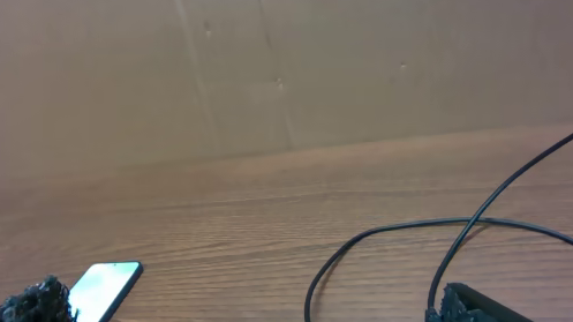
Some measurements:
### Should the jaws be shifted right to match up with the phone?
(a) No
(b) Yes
(a)

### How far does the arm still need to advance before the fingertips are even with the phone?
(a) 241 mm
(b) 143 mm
(a)

